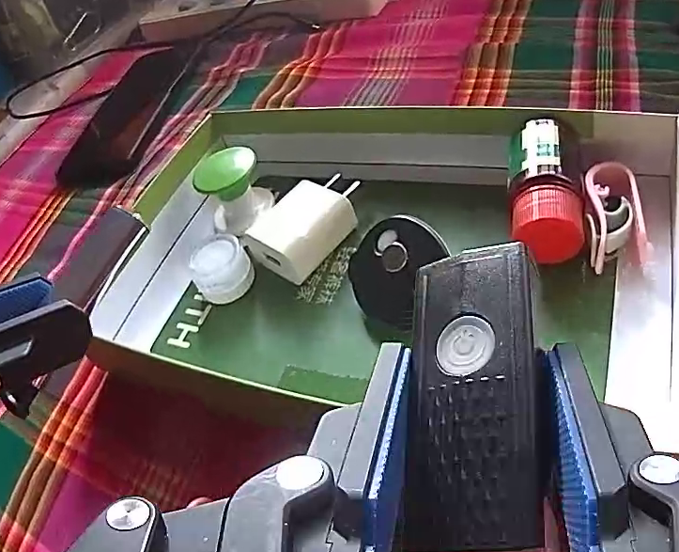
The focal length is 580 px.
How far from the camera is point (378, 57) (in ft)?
1.196

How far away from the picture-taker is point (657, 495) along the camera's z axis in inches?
2.74

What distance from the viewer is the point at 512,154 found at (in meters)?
0.228

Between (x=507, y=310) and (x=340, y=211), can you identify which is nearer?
(x=507, y=310)

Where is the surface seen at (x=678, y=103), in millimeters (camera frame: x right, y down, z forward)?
(176, -90, 256)

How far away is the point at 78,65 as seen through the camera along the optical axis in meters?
0.566

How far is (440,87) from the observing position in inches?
12.78

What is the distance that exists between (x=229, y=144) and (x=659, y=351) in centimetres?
24.4

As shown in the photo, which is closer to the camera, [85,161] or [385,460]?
[385,460]

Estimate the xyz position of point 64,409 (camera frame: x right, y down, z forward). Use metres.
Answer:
(-0.135, 0.065, 0.252)

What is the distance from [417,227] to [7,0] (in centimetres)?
58.0

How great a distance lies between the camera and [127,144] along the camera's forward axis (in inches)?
14.70

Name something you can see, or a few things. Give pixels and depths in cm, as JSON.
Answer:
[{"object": "red-capped bottle", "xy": [546, 190], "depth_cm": 20.5}, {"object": "round power button", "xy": [466, 346], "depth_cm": 11.3}, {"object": "green-topped knob", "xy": [226, 176], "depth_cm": 26.8}, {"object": "green tray", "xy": [438, 126], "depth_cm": 25.4}, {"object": "white charger", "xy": [302, 229], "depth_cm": 24.3}]

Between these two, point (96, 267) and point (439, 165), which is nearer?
point (96, 267)

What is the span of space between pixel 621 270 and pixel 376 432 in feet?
0.501

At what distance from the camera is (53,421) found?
0.816 ft

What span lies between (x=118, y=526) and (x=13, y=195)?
1.362ft

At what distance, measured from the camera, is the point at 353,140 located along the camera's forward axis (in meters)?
0.281
